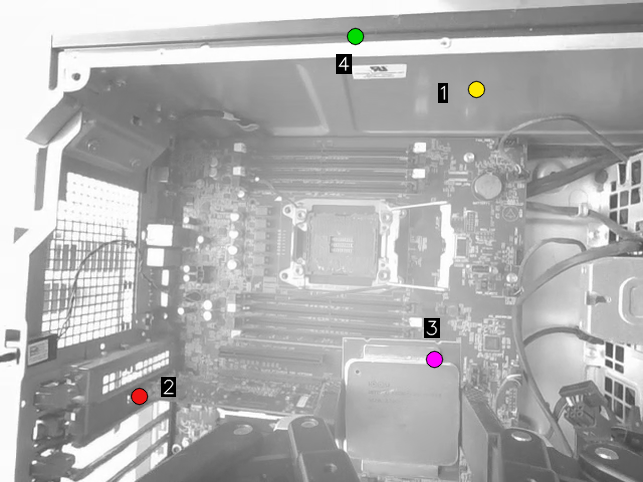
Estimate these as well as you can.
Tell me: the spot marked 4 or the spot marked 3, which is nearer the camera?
the spot marked 3
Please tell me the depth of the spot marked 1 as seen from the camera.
0.234 m from the camera.
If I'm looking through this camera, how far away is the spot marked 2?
0.287 m, roughly.
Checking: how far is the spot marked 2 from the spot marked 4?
About 0.274 m apart.
